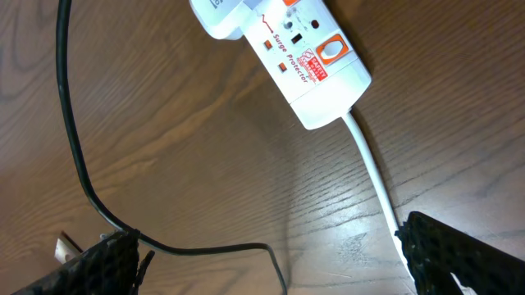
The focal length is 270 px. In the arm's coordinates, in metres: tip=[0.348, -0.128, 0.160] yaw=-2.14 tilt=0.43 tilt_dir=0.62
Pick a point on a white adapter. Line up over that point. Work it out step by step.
White adapter: pixel (296, 37)
Spot straight below the gripper: (333, 138)
Error right in the image ≈ -0.032 m
Error up in the image ≈ 0.087 m
Image right, in the arm's axes = (cos(yaw), sin(yaw)) = (cos(-2.14), sin(-2.14)) = (-0.539, -0.842)
Image up, in the arm's axes = (-sin(yaw), cos(yaw)) = (0.842, -0.539)
Move = error right × image right + error up × image up = -0.032 × (-0.539, -0.842) + 0.087 × (0.842, -0.539) = (0.091, -0.020) m
New position = tip + move = (0.348, -0.128) + (0.091, -0.020) = (0.439, -0.148) m
Distance to move = √(0.091² + (-0.020)²) = 0.093 m
Lined up to begin with (within 0.02 m)? 0.093 ≥ 0.02, so no
